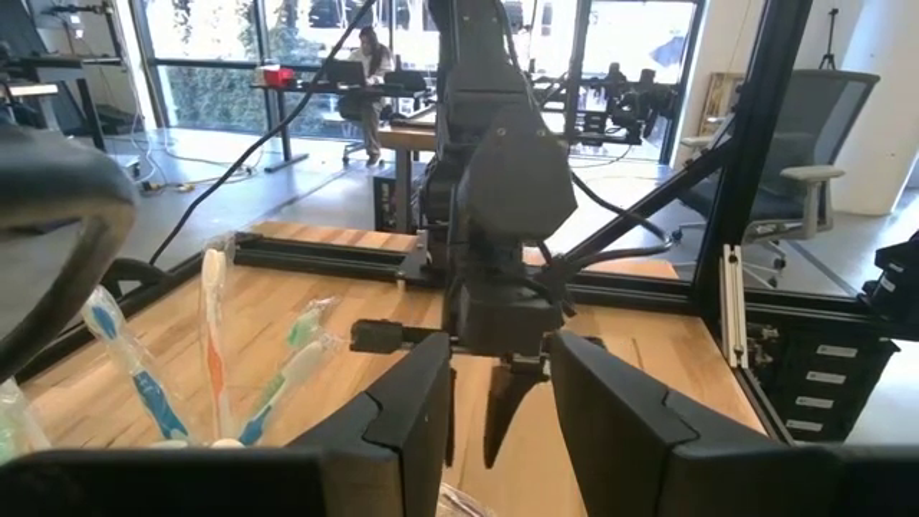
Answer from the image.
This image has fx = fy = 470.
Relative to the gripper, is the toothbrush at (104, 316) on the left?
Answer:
Yes.
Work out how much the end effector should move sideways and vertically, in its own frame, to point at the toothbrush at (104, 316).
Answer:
Go 8.0 inches to the left and 2.2 inches down.
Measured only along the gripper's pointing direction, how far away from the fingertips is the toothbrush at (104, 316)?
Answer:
4.9 inches along the approach axis.
